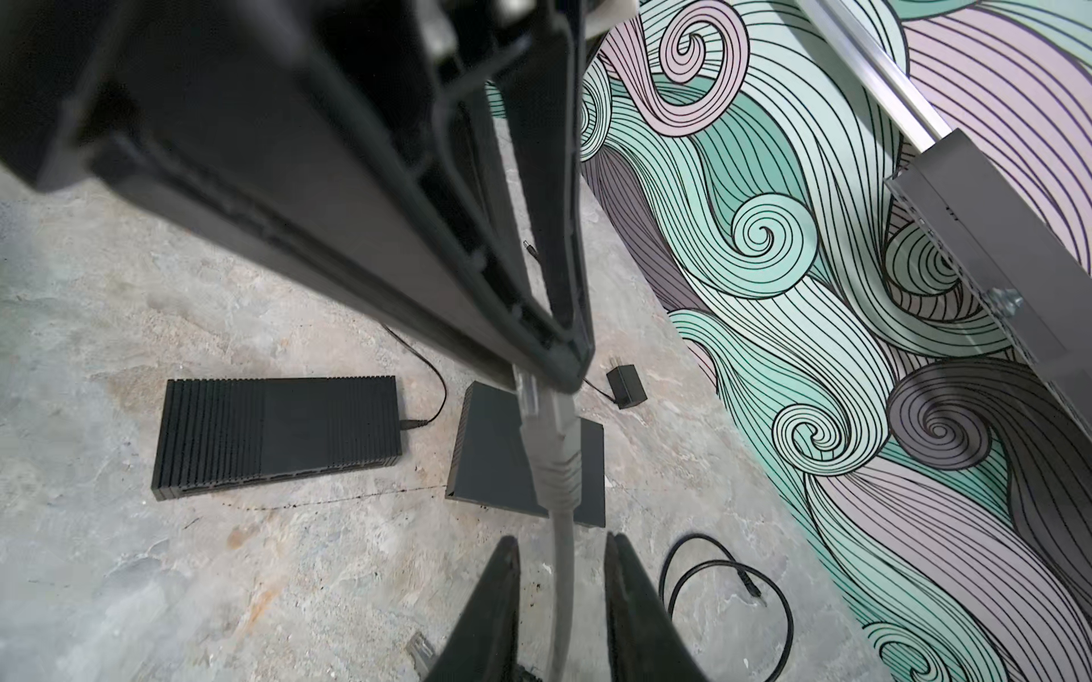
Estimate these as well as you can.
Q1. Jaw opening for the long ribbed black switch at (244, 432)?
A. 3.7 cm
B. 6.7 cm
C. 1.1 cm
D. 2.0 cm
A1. B.

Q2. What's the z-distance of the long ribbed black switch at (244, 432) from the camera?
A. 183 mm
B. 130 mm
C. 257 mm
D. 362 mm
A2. C.

